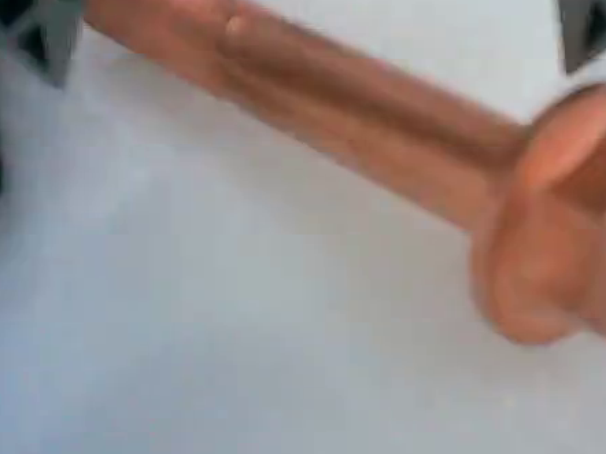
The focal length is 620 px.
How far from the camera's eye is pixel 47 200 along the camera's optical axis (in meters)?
0.127

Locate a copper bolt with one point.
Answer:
(361, 144)

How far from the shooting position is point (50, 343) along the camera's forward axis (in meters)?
0.141

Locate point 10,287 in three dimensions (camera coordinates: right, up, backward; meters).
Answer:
(-0.060, -0.012, -0.134)

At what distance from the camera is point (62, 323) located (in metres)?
0.139

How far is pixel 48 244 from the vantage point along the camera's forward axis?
13.1 centimetres

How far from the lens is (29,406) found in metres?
0.148

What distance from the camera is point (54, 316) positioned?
0.138 meters

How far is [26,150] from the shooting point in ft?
0.399

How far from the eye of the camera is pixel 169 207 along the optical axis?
131 millimetres

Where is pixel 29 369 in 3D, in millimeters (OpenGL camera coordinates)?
(-60, -31, -143)
